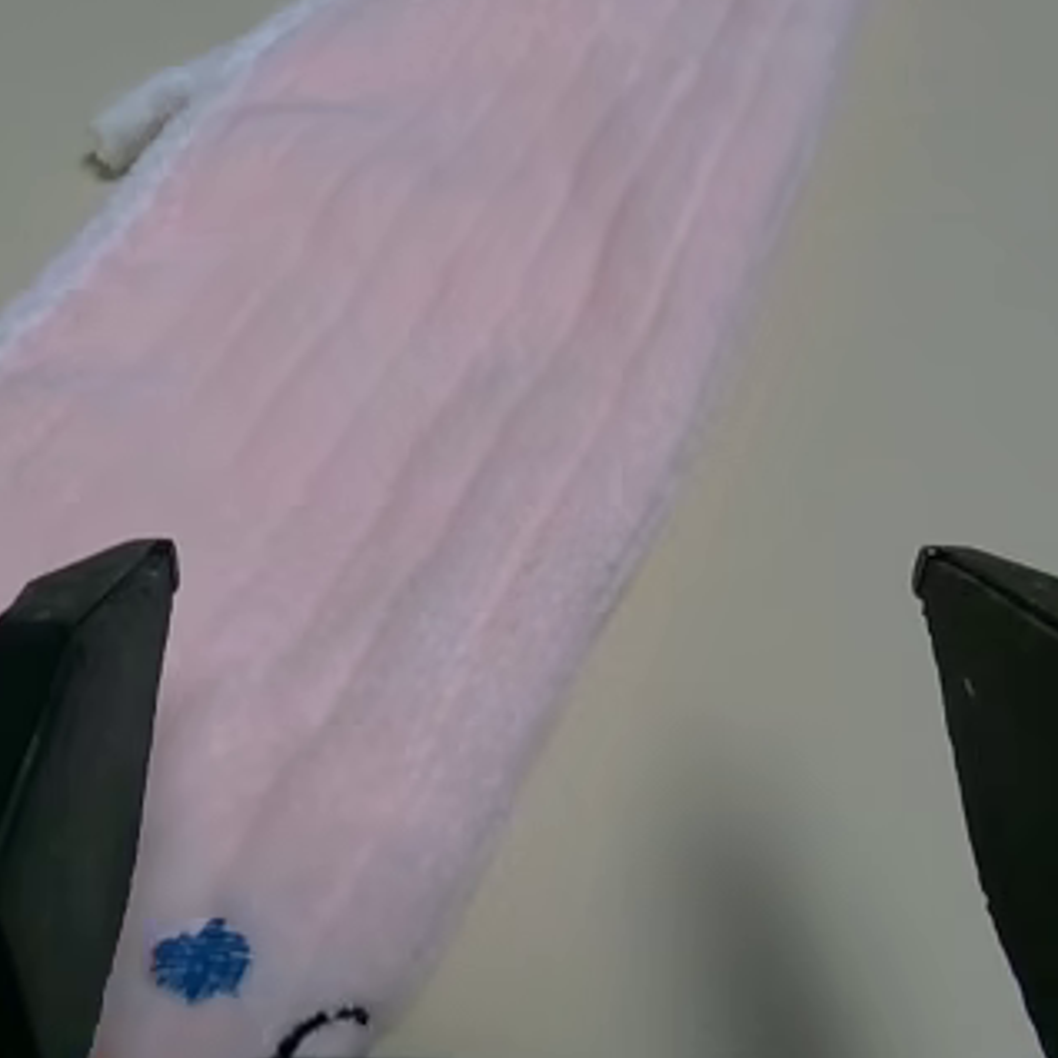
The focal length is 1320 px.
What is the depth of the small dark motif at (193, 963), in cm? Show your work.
True span: about 1.2 cm
Edges: (151, 972), (249, 952)
Span in pixels = sqrt((249 - 151)^2 + (972 - 952)^2) = 100 px
Distance = focal length * true span / span in pixels = 1320 * 1.2 / 100 = 15.8 cm
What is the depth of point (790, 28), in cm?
28.3
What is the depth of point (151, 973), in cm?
15.6
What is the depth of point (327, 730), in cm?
17.4
